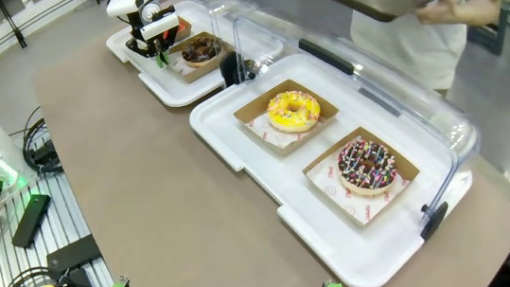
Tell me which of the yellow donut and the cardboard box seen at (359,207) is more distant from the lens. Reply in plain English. The yellow donut, it's more distant.
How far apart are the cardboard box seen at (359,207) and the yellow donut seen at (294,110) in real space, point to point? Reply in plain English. roughly 0.215 m
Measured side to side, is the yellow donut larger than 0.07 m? yes
